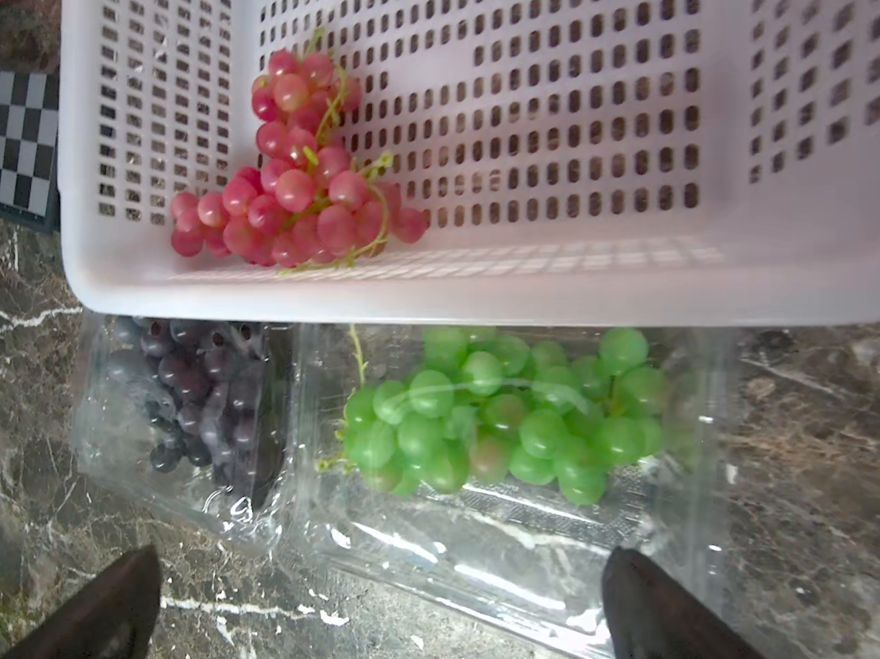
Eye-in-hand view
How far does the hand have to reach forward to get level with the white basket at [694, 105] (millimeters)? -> 152 millimeters.
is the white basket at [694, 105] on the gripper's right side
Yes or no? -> Yes.
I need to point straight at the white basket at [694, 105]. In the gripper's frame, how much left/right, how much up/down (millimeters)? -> 137 millimeters right, 76 millimeters up.
